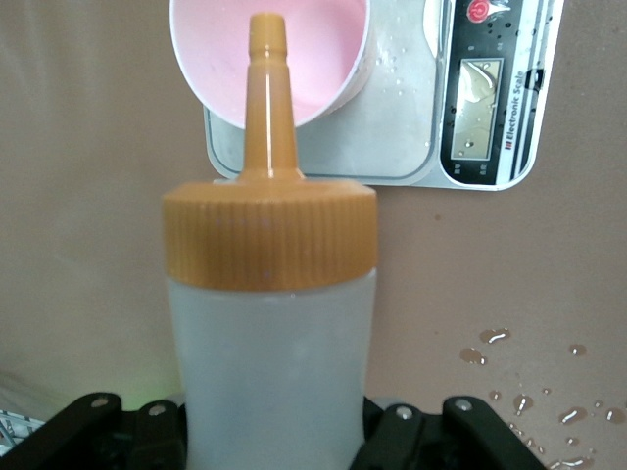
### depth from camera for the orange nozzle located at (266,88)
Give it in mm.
I'd estimate 88 mm.

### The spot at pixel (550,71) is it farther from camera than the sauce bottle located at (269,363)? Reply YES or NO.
YES

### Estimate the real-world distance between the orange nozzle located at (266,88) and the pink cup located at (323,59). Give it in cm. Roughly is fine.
About 14 cm, straight-line.

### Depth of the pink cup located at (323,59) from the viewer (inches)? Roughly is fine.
The camera is 8 in from the pink cup located at (323,59).

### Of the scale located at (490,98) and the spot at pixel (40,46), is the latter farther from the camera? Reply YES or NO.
YES

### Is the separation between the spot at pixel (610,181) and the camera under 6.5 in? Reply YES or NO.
NO

